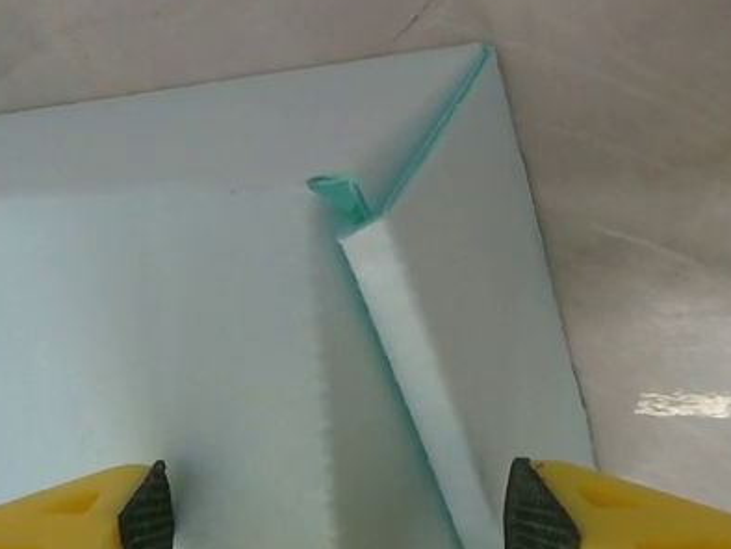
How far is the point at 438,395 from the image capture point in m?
0.087

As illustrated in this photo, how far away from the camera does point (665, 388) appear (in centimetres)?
12.8

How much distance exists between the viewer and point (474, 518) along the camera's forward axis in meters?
0.097

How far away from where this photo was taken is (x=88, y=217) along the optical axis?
3.70 inches

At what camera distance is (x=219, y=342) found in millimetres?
86

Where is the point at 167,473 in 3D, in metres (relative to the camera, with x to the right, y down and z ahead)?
(-0.026, 0.026, 0.095)

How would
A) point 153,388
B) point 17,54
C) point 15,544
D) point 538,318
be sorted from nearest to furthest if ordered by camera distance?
point 15,544 → point 153,388 → point 538,318 → point 17,54

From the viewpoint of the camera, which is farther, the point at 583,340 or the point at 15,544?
the point at 583,340

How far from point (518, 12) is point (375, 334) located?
4.7 cm

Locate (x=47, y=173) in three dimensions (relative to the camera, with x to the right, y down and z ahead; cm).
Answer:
(-4.8, -1.5, 10.7)

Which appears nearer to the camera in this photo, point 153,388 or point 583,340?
point 153,388

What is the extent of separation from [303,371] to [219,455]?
0.018 m

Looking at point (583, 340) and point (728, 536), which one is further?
point (583, 340)

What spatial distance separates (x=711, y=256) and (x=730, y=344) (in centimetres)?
1.7

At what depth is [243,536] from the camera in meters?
0.090

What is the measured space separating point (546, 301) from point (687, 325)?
2.2 cm

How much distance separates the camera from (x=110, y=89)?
0.464ft

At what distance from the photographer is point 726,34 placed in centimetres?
8.6

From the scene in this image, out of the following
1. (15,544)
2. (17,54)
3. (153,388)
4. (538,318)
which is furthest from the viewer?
(17,54)

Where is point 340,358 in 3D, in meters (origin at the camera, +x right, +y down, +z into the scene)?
(-0.003, 0.009, 0.080)

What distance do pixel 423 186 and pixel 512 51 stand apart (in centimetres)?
3.0

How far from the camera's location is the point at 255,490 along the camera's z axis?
87 millimetres

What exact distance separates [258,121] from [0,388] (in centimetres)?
6.1
